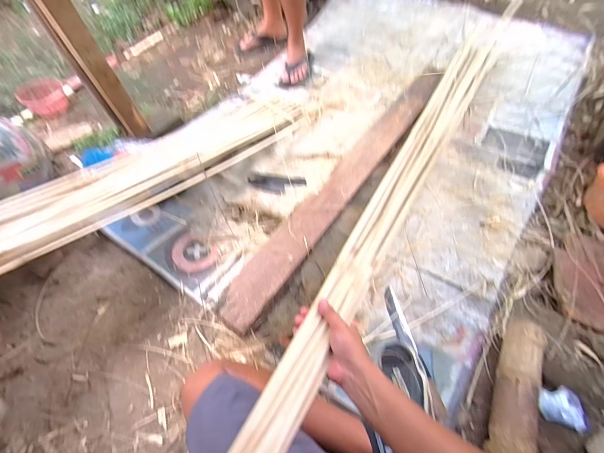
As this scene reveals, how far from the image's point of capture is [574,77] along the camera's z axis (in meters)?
1.195

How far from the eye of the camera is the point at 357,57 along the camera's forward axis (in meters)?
1.451

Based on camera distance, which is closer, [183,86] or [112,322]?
[112,322]

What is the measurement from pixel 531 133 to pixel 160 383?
1.410m

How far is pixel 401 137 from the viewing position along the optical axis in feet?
3.383

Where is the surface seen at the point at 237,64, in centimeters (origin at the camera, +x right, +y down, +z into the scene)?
(-32.1, -81.3, 153.8)

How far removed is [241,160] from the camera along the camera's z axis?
112.1 cm

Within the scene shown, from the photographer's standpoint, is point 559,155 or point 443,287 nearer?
point 443,287

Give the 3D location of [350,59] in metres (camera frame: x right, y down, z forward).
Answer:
(0.231, -0.791, 1.451)

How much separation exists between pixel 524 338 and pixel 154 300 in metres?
0.902

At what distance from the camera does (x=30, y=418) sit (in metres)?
0.710

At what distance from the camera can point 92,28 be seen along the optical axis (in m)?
1.912

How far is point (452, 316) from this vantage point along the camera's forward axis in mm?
772

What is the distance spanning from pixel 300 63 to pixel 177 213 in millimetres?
883

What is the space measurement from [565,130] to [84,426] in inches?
65.34

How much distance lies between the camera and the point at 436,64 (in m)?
1.351

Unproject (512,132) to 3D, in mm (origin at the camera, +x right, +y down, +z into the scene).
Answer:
(769, -343, 1123)

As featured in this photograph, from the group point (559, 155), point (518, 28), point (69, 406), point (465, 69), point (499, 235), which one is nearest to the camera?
point (69, 406)

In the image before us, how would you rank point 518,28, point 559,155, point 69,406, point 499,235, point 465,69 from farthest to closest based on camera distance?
point 518,28 → point 465,69 → point 559,155 → point 499,235 → point 69,406

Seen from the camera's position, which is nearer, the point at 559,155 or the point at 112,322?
the point at 112,322

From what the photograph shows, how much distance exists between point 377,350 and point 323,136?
2.728 feet

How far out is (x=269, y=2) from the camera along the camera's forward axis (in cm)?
142.7

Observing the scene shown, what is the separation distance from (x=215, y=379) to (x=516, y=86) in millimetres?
1495
